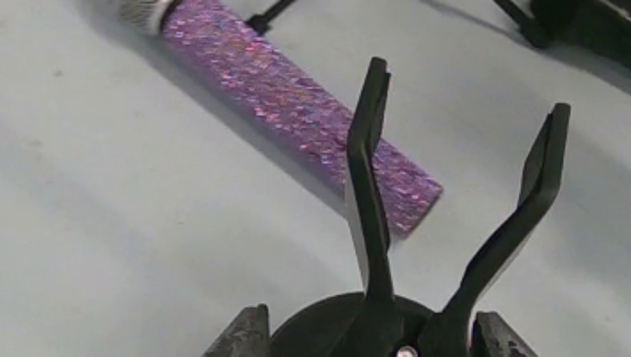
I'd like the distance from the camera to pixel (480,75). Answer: 48.6 cm
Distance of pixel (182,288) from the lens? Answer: 42.5 cm
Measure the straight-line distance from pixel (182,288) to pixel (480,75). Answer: 22.7 cm
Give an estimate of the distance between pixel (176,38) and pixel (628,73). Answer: 28.6 cm
